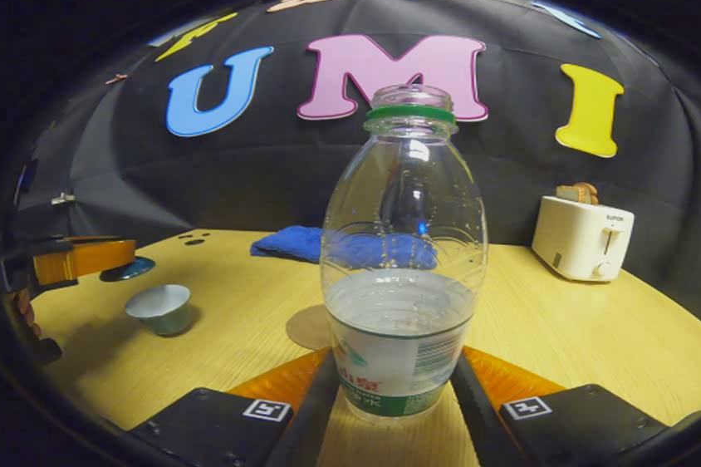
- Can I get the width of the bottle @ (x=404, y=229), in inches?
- Just about 2.4 in.
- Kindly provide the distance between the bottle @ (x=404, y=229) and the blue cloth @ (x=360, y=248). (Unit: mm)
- Approximately 16 mm.
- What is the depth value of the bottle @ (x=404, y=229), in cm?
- Somewhere near 8.6 cm.
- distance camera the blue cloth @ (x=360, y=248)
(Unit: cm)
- Roughly 9.0 cm.
